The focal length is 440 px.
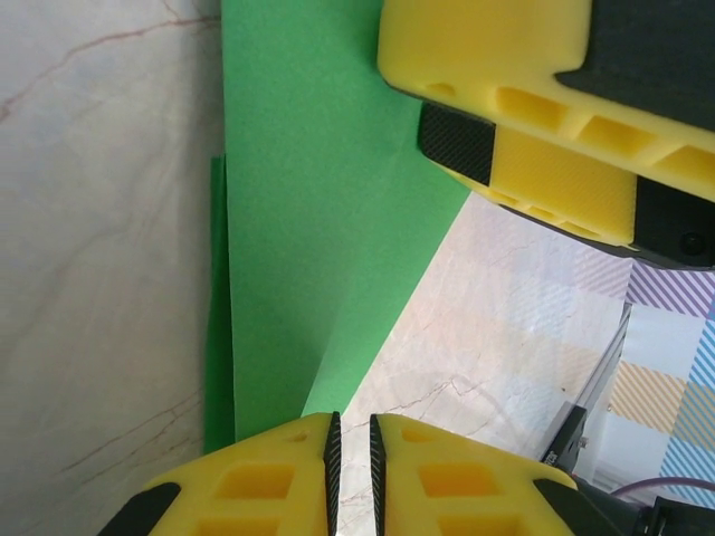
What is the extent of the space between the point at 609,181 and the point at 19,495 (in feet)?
0.444

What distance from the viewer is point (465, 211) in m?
0.146

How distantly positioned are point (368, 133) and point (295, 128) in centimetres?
2.0

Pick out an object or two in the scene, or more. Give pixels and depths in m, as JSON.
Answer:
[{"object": "paper", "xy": [302, 223], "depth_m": 0.088}]

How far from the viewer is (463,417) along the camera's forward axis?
0.190 m

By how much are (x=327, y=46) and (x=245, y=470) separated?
0.074 m

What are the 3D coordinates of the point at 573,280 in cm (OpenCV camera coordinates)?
(14.6, 0.7, 28.6)

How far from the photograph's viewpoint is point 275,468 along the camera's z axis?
0.069 metres

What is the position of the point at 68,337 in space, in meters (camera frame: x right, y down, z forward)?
(-0.041, 0.010, 0.063)

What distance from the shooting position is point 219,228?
0.077 meters

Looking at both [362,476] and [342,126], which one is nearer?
[342,126]

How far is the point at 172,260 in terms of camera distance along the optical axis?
72 millimetres

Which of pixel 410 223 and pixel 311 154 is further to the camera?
pixel 410 223

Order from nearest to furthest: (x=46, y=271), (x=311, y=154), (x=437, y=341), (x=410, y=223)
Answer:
1. (x=46, y=271)
2. (x=311, y=154)
3. (x=410, y=223)
4. (x=437, y=341)

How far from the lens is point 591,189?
0.112 m

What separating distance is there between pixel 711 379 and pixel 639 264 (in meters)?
0.159

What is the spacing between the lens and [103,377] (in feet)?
0.222

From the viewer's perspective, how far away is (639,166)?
2.40 inches
